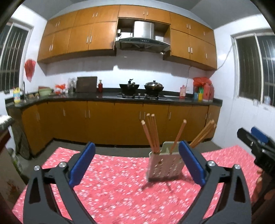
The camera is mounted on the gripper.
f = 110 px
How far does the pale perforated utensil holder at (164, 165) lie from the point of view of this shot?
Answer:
I'd estimate 0.306 meters.
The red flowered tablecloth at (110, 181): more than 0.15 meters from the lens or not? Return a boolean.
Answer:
true
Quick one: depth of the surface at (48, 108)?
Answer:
1.246 meters or so.
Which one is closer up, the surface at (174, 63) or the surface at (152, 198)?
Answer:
It looks like the surface at (152, 198) is nearer.
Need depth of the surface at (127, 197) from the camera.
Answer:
Roughly 0.251 meters.
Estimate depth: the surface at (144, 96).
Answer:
About 1.552 meters.
